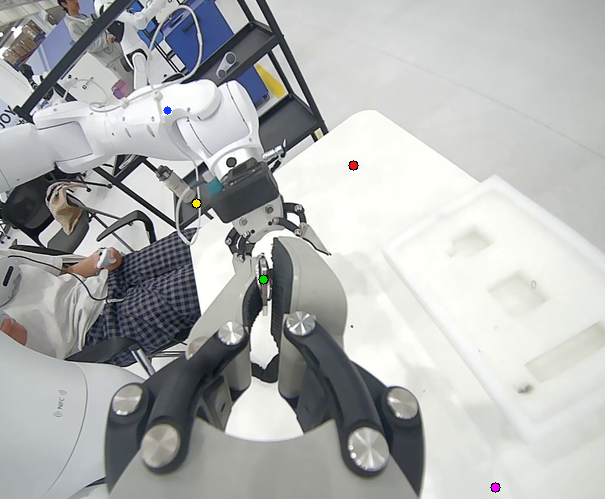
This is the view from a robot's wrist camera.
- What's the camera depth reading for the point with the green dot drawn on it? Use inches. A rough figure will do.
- 4in
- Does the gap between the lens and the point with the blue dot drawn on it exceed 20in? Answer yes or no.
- No
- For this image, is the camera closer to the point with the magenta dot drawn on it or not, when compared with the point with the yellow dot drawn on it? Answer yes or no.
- Yes
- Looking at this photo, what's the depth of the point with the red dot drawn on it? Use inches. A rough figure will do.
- 25in
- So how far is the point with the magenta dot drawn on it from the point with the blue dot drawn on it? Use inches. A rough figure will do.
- 24in
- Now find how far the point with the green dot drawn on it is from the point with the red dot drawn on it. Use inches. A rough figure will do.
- 23in
